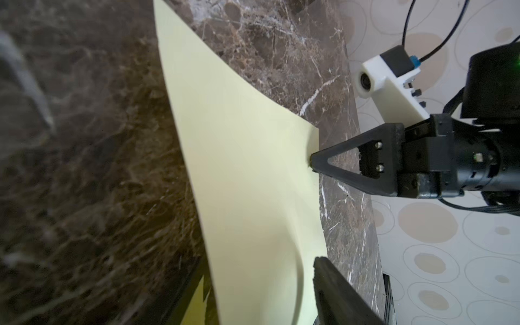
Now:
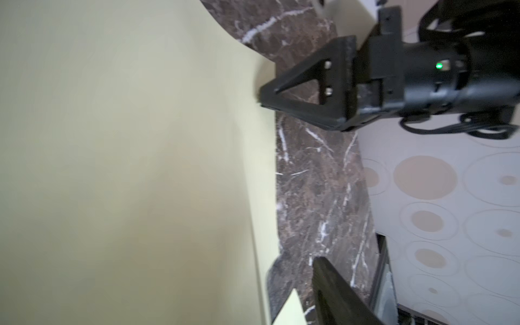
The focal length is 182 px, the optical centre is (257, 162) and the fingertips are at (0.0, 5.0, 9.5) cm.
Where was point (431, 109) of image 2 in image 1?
[466, 188]
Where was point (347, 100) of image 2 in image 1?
[399, 178]
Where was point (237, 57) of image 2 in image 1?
[297, 129]
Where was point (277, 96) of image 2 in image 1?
[331, 164]
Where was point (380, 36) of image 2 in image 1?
[435, 137]
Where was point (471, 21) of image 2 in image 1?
[492, 122]
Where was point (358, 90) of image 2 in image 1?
[418, 178]
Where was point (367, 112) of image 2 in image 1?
[425, 197]
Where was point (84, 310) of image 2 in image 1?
out of view
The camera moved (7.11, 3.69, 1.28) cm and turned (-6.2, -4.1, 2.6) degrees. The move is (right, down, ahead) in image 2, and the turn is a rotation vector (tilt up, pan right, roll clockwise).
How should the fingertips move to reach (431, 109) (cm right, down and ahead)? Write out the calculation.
Match in image 1: (466, 188)
Lens distortion: small
With the camera's turn undone = (466, 188) rotated by (6.2, 4.1, -2.6) degrees = (498, 159)
Disparity in x = 498 - 431 = 67 px
Pixels from centre = 498 - 257 = 241 px
Depth = (focal length * move right - pixels from centre * move ahead) / disparity = (182 * 7.11 - 241 * 1.28) / 67 = (1294.02 - 308.48) / 67 = 985.54 / 67 = 14.7 cm
Right of the camera ~ 14.1 cm
Down from the camera ~ -4.0 cm
Offset = (right, down, depth) - fingertips = (14.1, -4.0, 14.7) - (0.0, 5.0, 9.5) = (14.1, -9.0, 5.2) cm
Between the fingers? no
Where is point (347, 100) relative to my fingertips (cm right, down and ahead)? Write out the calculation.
Match in image 1: (399, 178)
Lens distortion: small
With the camera's turn undone = (399, 178) rotated by (6.2, 4.1, -2.6) degrees = (421, 151)
Disparity in x = 421 - 347 = 74 px
Pixels from centre = 421 - 257 = 164 px
Depth = (focal length * move right - pixels from centre * move ahead) / disparity = (182 * 7.11 - 164 * 1.28) / 74 = (1294.02 - 209.92) / 74 = 1084.1 / 74 = 14.6 cm
Right of the camera ~ 7.2 cm
Down from the camera ~ -4.7 cm
Offset = (right, down, depth) - fingertips = (7.2, -4.7, 14.6) - (0.0, 5.0, 9.5) = (7.2, -9.7, 5.1) cm
Between the fingers? no
